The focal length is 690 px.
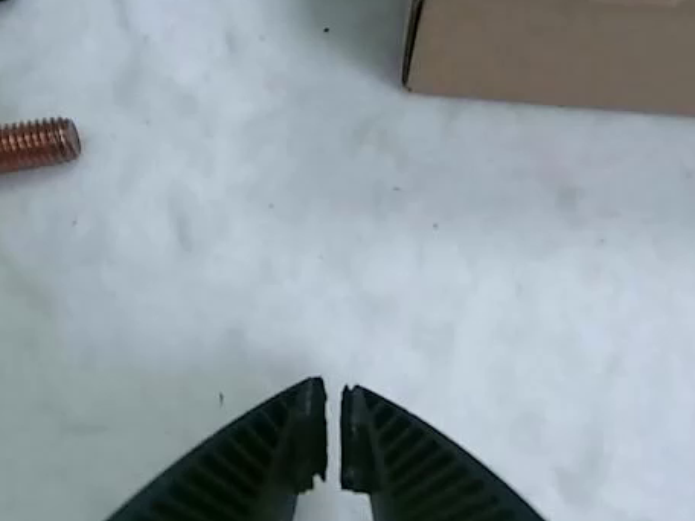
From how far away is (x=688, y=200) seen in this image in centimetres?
18.4

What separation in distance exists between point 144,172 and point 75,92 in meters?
0.027

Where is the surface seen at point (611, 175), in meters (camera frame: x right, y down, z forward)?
(0.071, -0.023, 0.184)

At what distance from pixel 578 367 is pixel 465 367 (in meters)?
0.029

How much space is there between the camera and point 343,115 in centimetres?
18.2

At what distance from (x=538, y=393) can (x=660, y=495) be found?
0.125 feet

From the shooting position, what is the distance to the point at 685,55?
16.7 centimetres

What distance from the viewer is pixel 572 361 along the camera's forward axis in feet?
0.560

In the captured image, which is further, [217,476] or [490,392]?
[490,392]

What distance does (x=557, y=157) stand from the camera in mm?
184

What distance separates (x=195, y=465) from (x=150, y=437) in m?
0.059

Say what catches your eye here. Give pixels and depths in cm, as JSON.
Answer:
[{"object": "box", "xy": [633, 28], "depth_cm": 15.8}]

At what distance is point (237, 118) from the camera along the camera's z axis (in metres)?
0.180

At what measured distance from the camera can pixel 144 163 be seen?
0.175m

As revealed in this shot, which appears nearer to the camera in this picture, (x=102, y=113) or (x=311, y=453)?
(x=311, y=453)

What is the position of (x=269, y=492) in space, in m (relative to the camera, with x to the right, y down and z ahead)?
(-0.012, 0.035, 0.103)

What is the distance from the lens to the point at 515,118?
186 millimetres
